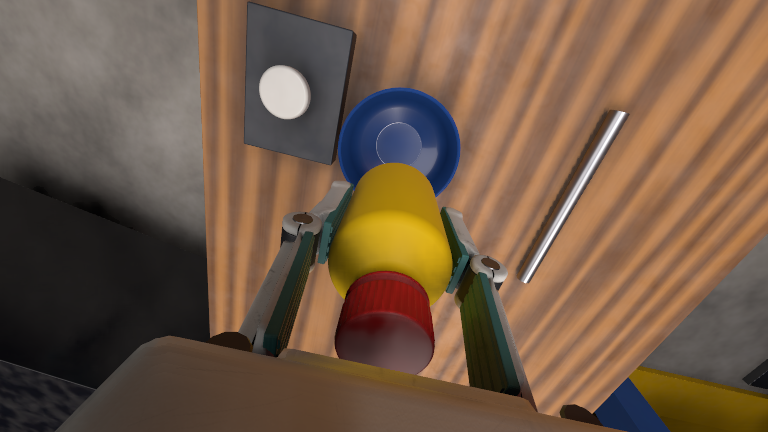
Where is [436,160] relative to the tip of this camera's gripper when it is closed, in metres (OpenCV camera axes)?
(0.066, -0.080, 0.212)

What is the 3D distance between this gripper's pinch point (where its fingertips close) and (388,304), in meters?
0.086

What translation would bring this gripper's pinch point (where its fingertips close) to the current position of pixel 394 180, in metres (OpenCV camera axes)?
(0.000, -0.025, -0.012)

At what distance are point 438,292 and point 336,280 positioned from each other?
0.155 feet

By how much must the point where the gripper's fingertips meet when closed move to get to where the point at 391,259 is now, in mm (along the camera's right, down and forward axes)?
(-3, 13, -59)

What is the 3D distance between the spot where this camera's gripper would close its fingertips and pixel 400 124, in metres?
0.242

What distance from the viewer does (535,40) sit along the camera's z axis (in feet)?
1.098

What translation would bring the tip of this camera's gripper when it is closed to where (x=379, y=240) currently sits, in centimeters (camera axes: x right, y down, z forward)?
(-0.8, 0.6, -5.6)

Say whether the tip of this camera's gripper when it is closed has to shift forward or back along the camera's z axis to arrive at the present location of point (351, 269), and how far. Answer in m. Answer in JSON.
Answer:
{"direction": "back", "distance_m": 0.053}

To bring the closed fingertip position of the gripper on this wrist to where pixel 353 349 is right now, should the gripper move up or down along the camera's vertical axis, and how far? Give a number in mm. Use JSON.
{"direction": "down", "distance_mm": 40}

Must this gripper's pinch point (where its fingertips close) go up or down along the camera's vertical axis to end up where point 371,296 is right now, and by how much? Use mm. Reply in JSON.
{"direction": "down", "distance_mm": 22}

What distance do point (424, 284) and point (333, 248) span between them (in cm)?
4.3

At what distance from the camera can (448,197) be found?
42.5 centimetres

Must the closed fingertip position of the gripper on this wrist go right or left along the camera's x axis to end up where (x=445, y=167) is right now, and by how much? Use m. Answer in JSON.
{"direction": "right", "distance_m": 0.075}

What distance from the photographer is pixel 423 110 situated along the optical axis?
1.167ft

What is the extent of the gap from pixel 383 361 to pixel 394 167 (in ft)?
0.395

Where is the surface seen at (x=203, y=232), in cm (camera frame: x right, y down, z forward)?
(-95.5, 8.7, 149.0)

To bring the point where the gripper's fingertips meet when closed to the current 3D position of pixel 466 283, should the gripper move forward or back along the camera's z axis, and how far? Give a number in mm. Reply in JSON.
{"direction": "back", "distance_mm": 40}

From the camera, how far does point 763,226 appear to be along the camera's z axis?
1.374 ft

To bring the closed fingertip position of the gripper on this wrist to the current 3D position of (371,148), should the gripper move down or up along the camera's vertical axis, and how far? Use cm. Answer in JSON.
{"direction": "up", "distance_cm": 9.8}
